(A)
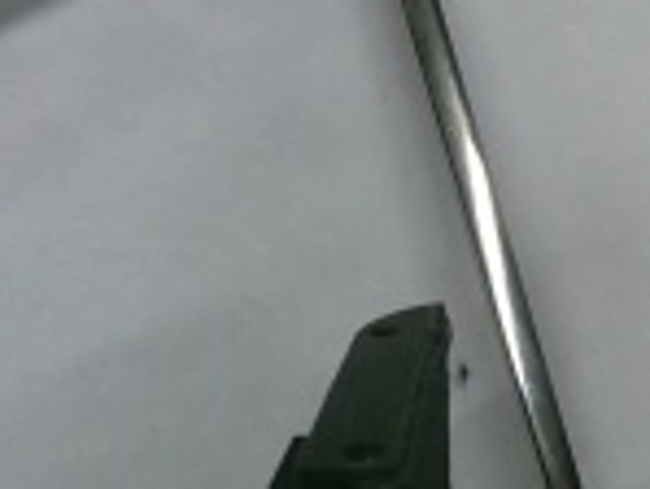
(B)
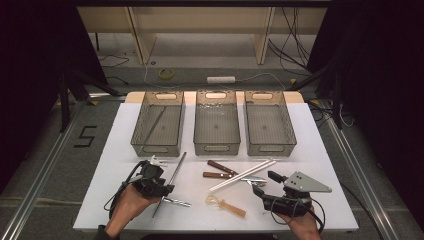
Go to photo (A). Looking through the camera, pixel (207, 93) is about 148 millimetres away.
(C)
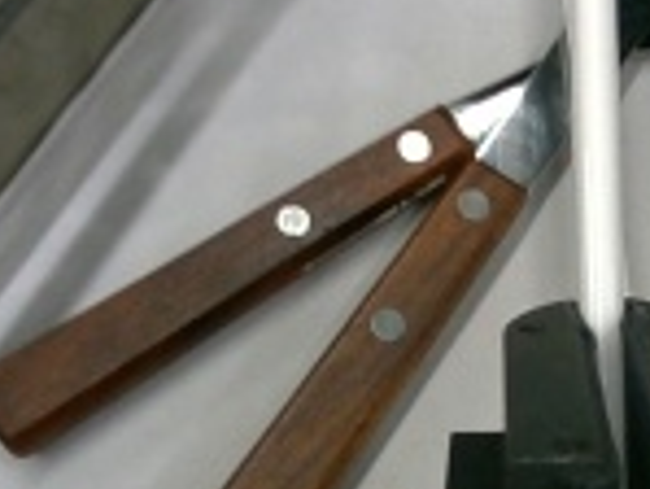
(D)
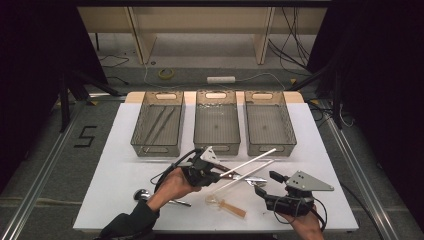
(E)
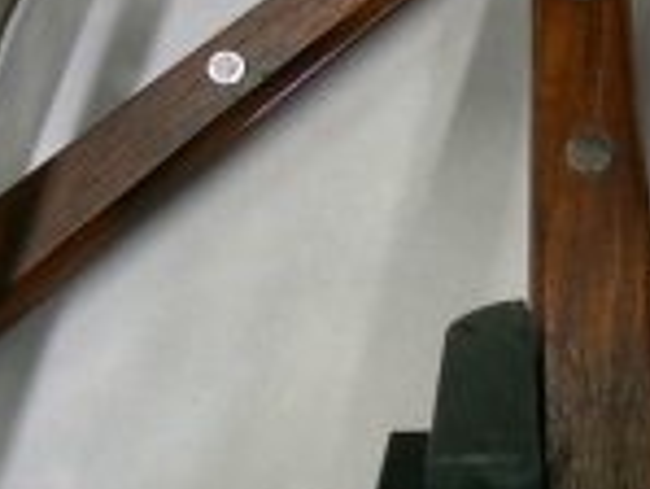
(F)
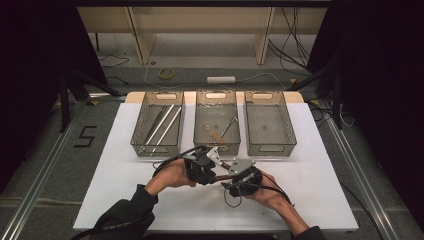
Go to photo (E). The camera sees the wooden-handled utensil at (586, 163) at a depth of 94 millimetres.
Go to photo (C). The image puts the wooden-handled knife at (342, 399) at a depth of 162 millimetres.
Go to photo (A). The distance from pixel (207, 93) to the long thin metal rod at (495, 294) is 52 millimetres.
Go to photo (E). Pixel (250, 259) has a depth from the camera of 161 millimetres.
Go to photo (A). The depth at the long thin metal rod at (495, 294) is 136 millimetres.
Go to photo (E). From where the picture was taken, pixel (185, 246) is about 164 millimetres away.
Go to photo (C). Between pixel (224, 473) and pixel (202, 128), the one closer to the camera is pixel (224, 473).
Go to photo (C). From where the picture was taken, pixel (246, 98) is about 202 millimetres away.
